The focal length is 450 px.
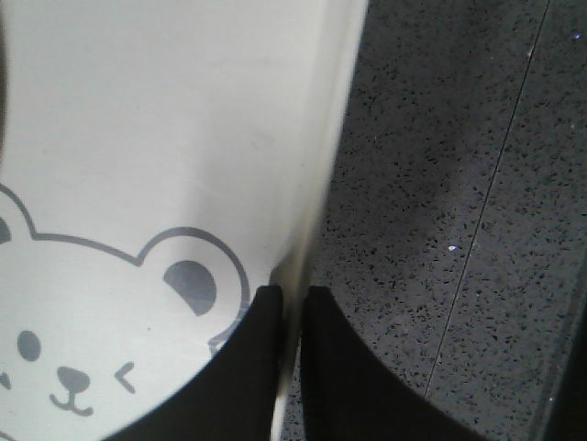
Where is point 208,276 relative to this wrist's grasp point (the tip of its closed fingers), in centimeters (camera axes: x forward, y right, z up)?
(1.4, -2.5, 0.9)

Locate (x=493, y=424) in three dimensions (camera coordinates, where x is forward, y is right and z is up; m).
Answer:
(0.232, 0.102, -0.111)

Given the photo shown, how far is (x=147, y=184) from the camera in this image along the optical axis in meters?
0.14

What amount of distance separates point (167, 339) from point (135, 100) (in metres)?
0.07

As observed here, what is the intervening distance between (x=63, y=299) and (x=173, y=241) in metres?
0.04

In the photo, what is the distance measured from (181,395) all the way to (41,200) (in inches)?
3.94

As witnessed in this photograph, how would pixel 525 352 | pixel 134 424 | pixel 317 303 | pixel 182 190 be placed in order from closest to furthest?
pixel 134 424
pixel 317 303
pixel 182 190
pixel 525 352

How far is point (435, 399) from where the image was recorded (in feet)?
0.78

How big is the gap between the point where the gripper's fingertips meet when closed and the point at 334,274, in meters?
0.13

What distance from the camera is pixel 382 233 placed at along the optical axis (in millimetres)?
247

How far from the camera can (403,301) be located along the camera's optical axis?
0.799ft

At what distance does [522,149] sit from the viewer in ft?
0.77

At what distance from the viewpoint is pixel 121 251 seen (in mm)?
139

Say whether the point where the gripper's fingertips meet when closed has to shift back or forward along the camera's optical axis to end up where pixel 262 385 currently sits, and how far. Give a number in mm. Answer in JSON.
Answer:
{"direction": "back", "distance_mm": 47}

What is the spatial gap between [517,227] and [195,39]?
18.7 cm

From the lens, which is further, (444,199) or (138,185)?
(444,199)

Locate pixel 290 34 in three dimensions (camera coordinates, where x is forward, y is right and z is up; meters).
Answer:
(0.119, -0.001, 0.045)

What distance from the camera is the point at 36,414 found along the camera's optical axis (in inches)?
5.88

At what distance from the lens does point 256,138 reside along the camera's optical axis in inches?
5.06

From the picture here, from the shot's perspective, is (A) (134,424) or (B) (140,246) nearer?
(A) (134,424)

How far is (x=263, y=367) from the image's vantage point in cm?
7.9

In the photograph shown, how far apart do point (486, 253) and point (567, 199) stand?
47 mm

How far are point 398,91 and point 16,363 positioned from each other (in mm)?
211

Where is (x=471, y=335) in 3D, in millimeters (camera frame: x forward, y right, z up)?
(236, 92, -67)

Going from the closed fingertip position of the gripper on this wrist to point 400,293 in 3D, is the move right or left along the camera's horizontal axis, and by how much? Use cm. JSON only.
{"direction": "right", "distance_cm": 5.7}

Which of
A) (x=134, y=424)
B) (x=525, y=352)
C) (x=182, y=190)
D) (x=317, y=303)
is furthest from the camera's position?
(x=525, y=352)

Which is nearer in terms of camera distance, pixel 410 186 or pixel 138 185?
pixel 138 185
